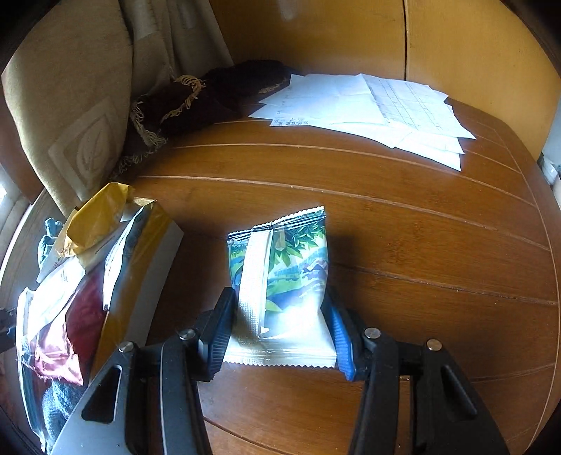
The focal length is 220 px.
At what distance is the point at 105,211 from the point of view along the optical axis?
130 millimetres

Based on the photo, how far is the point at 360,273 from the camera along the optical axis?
0.133 metres

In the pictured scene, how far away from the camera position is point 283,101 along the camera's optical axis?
30.2 cm

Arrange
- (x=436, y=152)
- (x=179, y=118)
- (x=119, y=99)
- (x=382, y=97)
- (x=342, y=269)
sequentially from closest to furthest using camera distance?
(x=342, y=269) < (x=436, y=152) < (x=119, y=99) < (x=382, y=97) < (x=179, y=118)

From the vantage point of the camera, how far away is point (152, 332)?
0.427 feet

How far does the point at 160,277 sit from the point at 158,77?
1.222 feet

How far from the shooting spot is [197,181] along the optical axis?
0.717 ft

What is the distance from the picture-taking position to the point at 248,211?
0.179 metres

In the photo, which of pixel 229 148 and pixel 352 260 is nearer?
pixel 352 260

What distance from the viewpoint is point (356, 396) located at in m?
0.091

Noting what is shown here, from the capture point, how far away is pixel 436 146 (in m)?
0.189

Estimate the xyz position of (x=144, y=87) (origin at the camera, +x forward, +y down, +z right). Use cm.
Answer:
(26.0, -26.5, -24.0)

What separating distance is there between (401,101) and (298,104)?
0.558ft

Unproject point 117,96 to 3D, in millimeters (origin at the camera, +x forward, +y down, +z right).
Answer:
(203, -209, -241)

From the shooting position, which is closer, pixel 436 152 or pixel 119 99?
pixel 436 152

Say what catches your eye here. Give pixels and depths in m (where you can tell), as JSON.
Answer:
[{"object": "box", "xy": [147, 280], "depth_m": 0.131}, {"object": "red packet", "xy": [84, 312]}, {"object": "green-and-white snack pouch", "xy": [284, 277], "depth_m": 0.104}, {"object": "dark fringed cloth", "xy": [196, 98], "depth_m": 0.289}, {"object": "table", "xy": [421, 228], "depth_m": 0.141}, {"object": "gold bag", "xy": [95, 217], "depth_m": 0.122}]

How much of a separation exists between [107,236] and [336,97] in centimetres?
34.7

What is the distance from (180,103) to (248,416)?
42.0 centimetres
